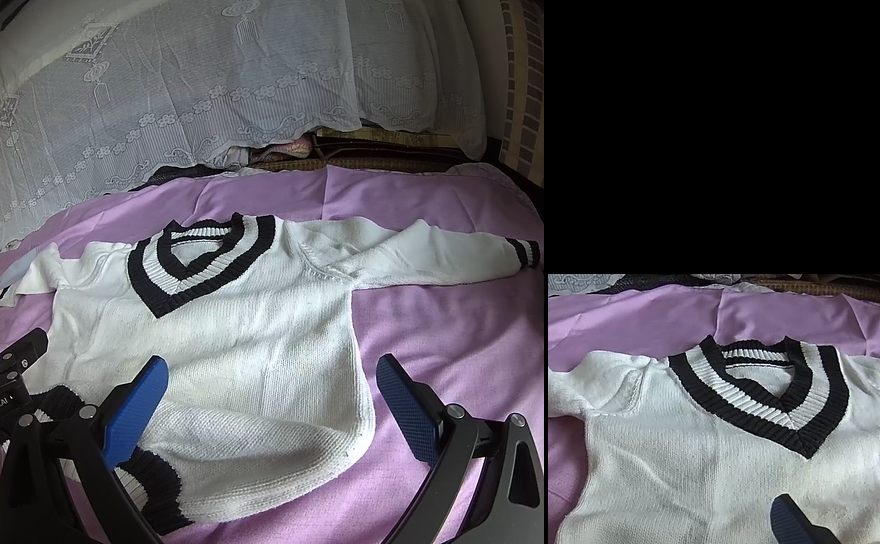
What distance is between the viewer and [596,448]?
7.38 inches

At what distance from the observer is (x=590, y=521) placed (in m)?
0.160

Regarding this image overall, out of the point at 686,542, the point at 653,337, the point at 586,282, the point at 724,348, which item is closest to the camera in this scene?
the point at 686,542

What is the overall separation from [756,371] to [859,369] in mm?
144

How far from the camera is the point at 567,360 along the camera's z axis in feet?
1.208

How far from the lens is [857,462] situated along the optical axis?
210mm

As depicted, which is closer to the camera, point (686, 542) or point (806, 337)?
point (686, 542)

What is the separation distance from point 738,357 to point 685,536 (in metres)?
0.235

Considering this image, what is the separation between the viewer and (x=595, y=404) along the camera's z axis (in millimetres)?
260

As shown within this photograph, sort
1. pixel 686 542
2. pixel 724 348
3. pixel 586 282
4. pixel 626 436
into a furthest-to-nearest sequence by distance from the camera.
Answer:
pixel 586 282 → pixel 724 348 → pixel 626 436 → pixel 686 542

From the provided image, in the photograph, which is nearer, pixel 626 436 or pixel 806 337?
pixel 626 436

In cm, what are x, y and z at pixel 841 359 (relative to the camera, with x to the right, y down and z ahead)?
(17.0, -6.4, 34.8)

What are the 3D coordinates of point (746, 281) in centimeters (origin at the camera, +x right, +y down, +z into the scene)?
(8.8, -29.6, 62.6)

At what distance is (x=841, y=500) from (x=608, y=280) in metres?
0.661

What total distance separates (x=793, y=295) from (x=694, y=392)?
0.353 metres

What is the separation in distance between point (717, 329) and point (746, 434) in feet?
0.860

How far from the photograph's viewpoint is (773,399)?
0.265m

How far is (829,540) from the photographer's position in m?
0.079

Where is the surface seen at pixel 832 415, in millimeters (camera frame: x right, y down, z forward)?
(112, 5, 252)

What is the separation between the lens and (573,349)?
0.394 meters

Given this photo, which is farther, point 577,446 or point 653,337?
point 653,337

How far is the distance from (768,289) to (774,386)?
0.332 m

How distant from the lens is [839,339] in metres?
0.399
